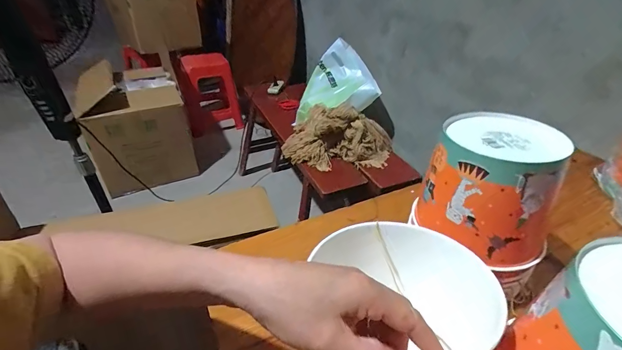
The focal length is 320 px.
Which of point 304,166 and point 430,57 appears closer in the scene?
point 304,166

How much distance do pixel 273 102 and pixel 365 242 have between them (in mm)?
1286

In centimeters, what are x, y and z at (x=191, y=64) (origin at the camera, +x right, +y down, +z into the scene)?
(-76.4, -70.4, 203.5)

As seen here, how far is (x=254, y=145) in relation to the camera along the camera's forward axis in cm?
170.3

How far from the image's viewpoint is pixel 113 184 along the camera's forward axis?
154.2 cm

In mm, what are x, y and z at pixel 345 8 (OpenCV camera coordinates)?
(157, -761, 1457)

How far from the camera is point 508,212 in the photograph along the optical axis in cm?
33.8

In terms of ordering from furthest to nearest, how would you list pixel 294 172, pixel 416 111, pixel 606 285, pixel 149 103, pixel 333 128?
pixel 294 172 > pixel 149 103 > pixel 416 111 > pixel 333 128 > pixel 606 285

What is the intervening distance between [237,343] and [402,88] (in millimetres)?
1091

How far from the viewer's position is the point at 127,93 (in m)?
1.555

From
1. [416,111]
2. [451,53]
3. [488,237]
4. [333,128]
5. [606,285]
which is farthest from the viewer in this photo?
[416,111]

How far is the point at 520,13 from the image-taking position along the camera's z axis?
1006 mm

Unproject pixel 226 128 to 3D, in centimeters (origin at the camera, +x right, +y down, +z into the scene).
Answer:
(-59.4, -32.9, 225.2)

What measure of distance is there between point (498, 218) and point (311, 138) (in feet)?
2.411

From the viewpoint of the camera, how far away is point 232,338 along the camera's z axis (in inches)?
24.08

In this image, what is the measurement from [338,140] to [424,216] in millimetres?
645

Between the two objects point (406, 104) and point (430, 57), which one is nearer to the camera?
point (430, 57)

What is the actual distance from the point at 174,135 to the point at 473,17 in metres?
1.363

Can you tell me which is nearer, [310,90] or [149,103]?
[310,90]

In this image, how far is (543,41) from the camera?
100.7cm

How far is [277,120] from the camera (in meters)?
1.591

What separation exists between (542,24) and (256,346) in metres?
1.212

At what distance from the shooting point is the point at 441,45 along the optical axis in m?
1.164
